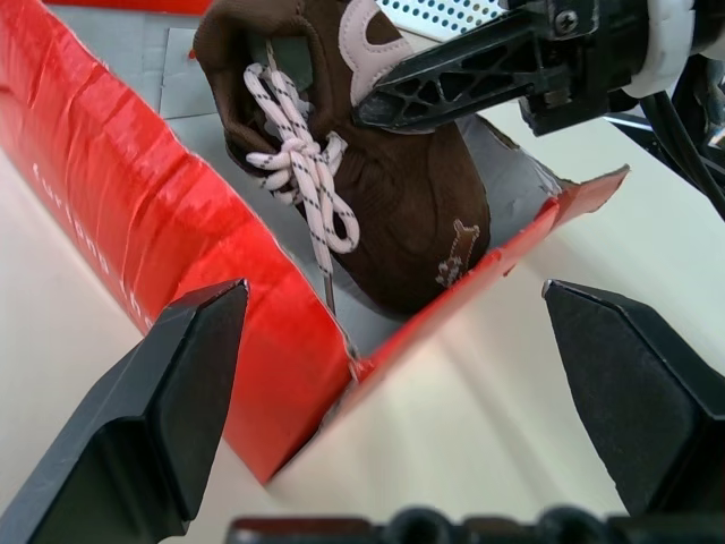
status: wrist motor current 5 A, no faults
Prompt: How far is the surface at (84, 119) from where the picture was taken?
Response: Roughly 13 cm from the viewpoint.

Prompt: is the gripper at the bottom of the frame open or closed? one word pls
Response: Open

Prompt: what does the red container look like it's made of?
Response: It looks like it's made of cardboard.

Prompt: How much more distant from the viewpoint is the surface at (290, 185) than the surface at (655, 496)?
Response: Around 11 cm deeper.

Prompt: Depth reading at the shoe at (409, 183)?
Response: 19 cm, roughly.

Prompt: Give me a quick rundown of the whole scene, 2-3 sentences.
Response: A small brown shoe with pale, dark-flecked laces sits in a red box with a grey interior on a pale surface. Two black gripper fingers show at the lower left and right, and another black gripper-like mechanism reaches in from the top right. The box looks worn, with creased sides and a torn corner.

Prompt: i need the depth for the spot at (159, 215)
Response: It's roughly 12 cm from the lens.

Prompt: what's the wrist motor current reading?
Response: The wrist motor current is 5 A.

